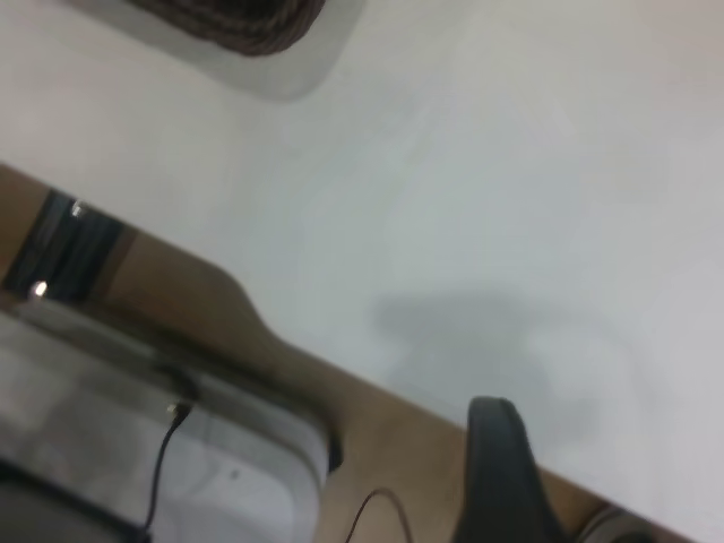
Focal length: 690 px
Taking depth into account, what's the distance between the surface at (548, 423) and the surface at (679, 57)? -> 25.0cm
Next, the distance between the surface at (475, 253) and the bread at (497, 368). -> not in view
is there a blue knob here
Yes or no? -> no
Need depth of the brown floor at (182, 306) from the camera. -> 130.2cm
